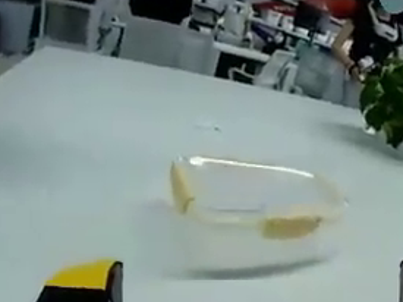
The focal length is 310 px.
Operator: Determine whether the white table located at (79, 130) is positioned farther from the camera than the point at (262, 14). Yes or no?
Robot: no
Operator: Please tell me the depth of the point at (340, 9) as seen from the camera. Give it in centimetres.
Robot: 496.1 centimetres.
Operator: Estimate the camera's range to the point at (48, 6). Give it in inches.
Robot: That's 72.0 inches.
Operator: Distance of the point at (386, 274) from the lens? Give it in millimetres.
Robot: The point at (386, 274) sits about 301 millimetres away.
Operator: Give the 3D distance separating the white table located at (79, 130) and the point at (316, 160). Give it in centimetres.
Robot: My estimate is 46.4 centimetres.
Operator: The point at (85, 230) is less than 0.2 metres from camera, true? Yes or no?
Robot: no
